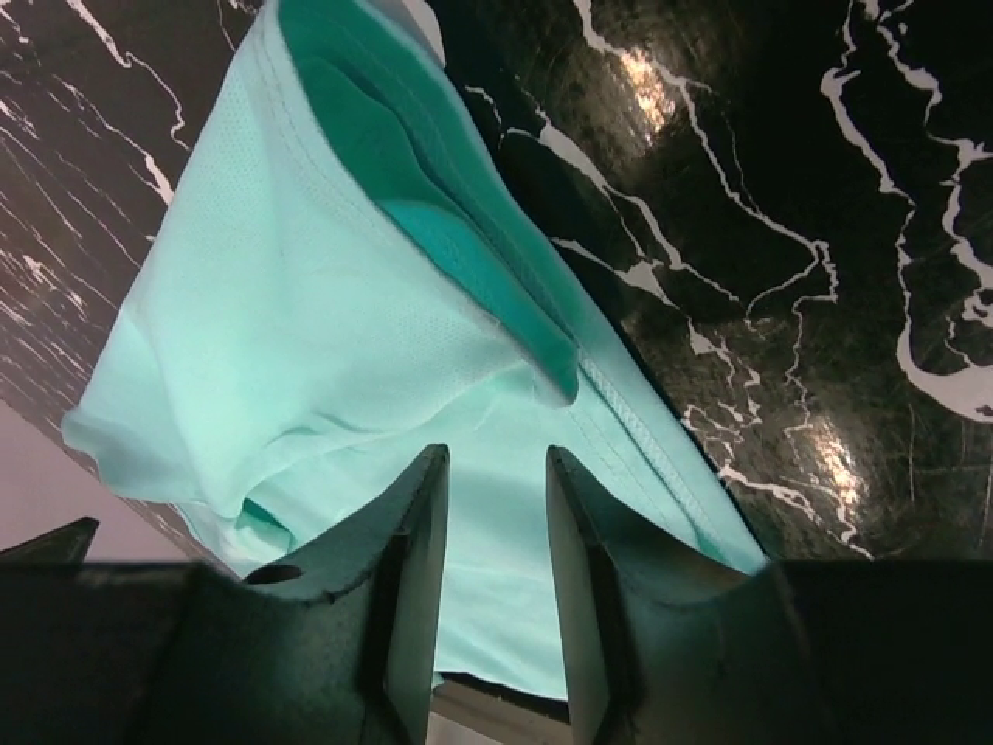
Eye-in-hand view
Measured against the claw, the teal cloth located at column 346, row 301 lies left.
Measured along the approach axis, the fingertips are short of the teal cloth located at column 346, row 301 by 50 mm.
